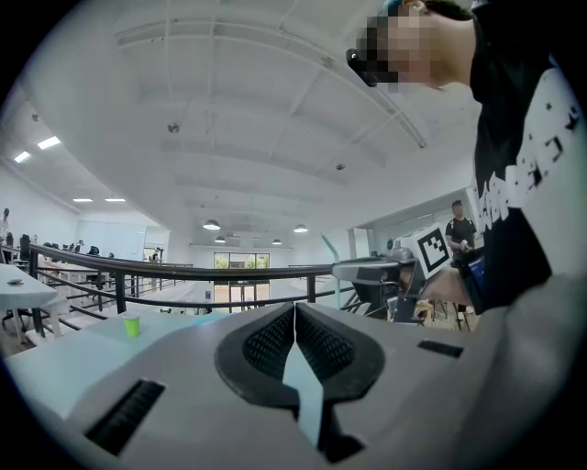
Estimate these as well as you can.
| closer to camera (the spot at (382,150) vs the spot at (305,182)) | The spot at (382,150) |
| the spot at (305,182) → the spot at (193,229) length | 5.35 metres |
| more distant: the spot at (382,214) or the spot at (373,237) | The spot at (373,237) |
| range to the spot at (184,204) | 4.54 metres |
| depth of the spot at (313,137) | 2.74 metres |
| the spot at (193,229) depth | 5.60 metres |
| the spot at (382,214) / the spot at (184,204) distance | 6.82 metres |
